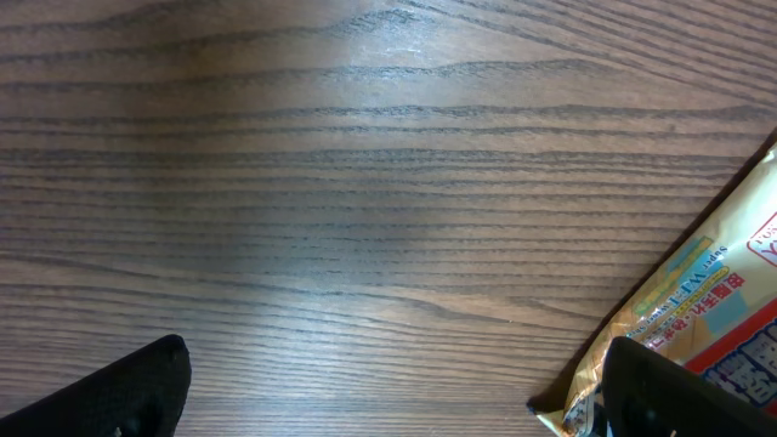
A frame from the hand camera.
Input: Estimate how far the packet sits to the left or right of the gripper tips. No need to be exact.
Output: 0.18 m right
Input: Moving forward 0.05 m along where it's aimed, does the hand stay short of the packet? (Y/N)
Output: Y
